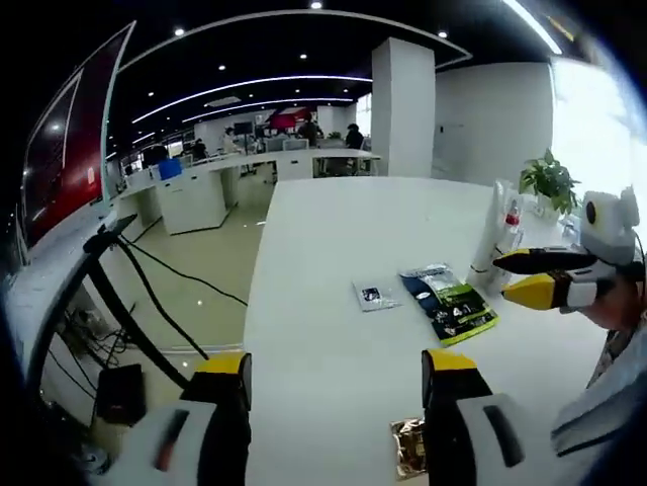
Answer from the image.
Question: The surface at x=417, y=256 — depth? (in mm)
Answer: Roughly 376 millimeters.

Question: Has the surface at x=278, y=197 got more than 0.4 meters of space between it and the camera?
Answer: Yep.

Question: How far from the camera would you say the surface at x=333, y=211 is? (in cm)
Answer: That's 55.7 centimeters.

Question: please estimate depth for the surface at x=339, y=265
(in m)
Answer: Roughly 0.366 meters.

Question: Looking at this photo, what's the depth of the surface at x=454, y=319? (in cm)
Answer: Close to 24.8 centimeters.

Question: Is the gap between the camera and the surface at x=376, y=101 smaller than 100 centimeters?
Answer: Nope.

